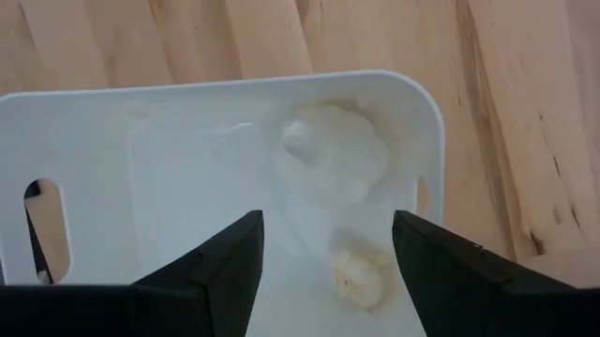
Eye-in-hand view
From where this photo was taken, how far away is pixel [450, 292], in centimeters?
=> 7.1 cm
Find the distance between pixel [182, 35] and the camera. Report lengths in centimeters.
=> 19.6 cm
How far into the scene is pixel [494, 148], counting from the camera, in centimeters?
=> 17.5 cm
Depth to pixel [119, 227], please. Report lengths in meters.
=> 0.196 m
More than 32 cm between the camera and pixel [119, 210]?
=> no
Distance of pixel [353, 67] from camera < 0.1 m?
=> no
